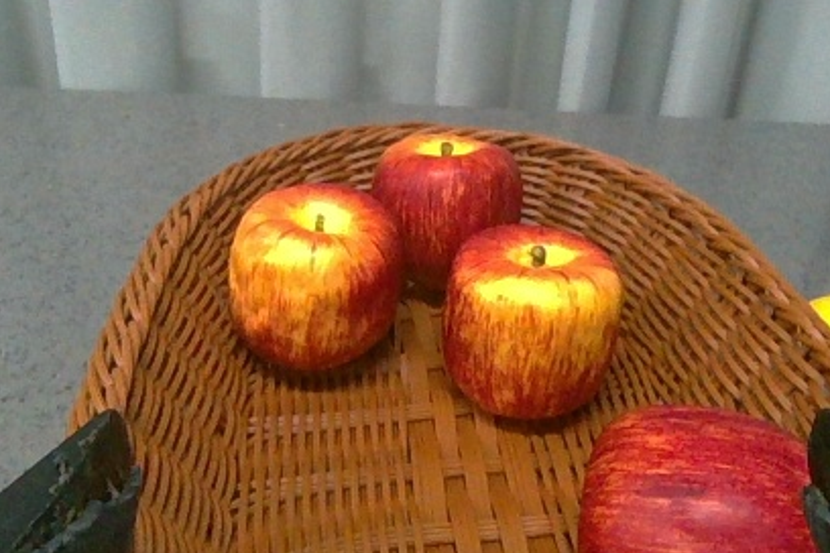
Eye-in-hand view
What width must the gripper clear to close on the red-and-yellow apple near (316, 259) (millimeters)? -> 65 mm.
